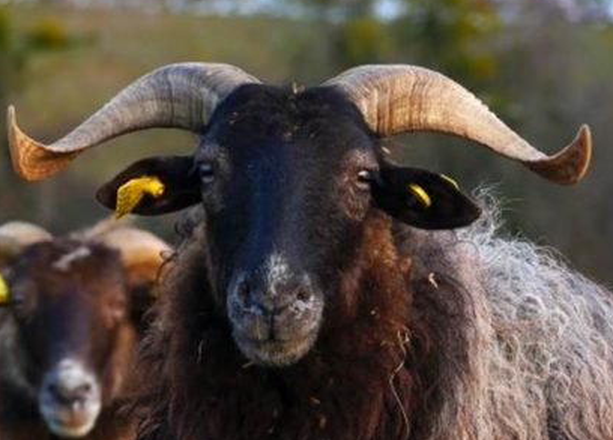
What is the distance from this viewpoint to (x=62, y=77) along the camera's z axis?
25.2 m

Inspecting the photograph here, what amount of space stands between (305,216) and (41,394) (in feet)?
10.0

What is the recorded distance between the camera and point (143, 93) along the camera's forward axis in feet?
17.4

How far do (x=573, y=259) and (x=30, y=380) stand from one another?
1371cm

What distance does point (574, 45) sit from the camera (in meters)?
22.7

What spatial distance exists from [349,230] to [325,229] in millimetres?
99

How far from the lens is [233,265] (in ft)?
15.6

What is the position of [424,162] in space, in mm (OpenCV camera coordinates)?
(1441, -700, 19873)

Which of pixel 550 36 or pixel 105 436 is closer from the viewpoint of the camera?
pixel 105 436

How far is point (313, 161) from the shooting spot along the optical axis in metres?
4.83

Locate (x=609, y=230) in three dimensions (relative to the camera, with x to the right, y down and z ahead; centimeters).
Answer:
(378, 13, 2045)

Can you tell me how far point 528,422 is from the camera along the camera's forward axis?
5095 mm

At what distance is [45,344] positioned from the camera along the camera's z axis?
296 inches

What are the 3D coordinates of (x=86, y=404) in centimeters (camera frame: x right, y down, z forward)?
(-100, 84, 727)

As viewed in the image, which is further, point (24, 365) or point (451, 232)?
point (24, 365)

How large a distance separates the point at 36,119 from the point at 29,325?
16.6m

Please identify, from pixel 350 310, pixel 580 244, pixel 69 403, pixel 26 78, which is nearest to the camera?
pixel 350 310

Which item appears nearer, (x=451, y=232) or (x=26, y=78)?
(x=451, y=232)

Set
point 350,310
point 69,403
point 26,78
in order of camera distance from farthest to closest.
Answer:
1. point 26,78
2. point 69,403
3. point 350,310

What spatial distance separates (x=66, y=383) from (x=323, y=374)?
2708 mm

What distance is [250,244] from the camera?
185 inches

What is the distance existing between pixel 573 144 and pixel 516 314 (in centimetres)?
74

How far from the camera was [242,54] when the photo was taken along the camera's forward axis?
25.0 meters
